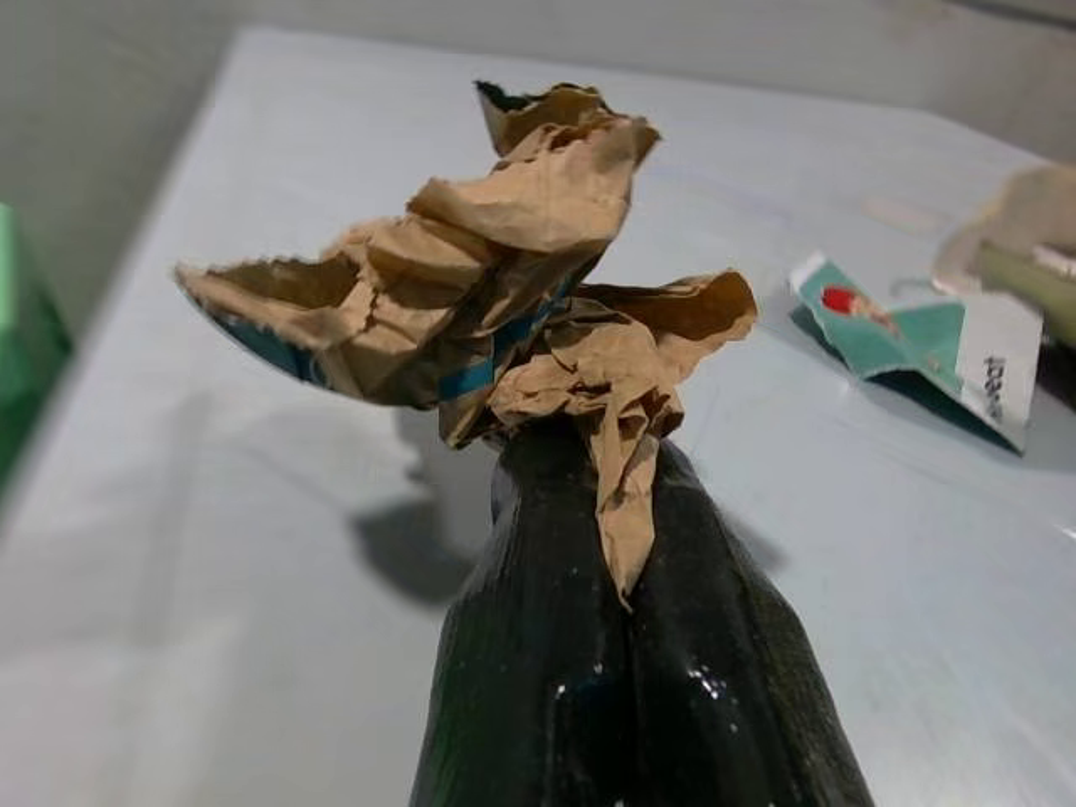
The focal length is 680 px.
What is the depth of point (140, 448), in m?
0.152
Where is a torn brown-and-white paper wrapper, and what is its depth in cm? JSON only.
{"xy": [449, 306], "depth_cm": 9.6}
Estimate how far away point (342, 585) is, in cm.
12.9
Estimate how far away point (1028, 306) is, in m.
0.231
